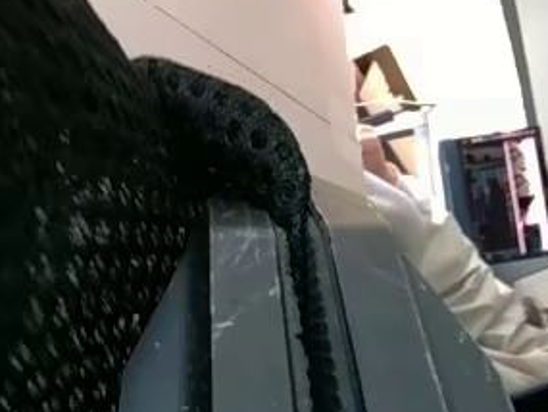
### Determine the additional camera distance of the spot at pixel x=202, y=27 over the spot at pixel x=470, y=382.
Around 0.343m.

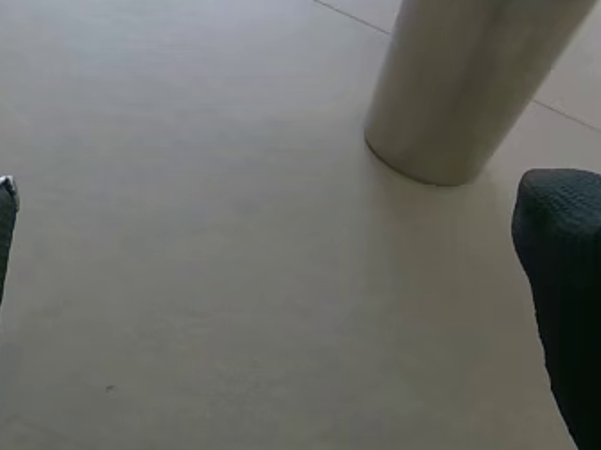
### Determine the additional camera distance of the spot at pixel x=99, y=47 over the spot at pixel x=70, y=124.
Around 0.033m.

